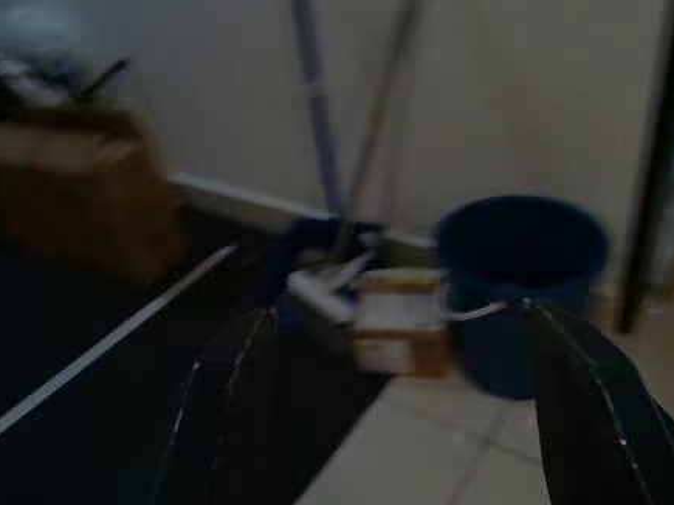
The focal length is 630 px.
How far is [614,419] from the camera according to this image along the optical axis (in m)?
0.075

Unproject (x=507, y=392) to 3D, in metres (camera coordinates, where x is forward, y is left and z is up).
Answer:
(1.066, -0.288, -0.237)

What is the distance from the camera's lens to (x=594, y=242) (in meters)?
1.006

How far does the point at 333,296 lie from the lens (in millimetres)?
1200

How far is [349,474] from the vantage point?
99.5cm

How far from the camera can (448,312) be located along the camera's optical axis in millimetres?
1051

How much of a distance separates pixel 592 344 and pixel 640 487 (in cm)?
2.6

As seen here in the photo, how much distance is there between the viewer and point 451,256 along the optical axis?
3.462 ft

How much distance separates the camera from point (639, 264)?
1.078 metres

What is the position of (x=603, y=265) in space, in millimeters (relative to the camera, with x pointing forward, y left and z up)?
(944, -401, -20)

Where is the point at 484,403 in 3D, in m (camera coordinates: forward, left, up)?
(1.071, -0.250, -0.256)

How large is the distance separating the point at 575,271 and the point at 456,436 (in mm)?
340

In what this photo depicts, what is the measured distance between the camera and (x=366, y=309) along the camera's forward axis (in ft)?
3.712

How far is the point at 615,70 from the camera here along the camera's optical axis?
92.5 cm
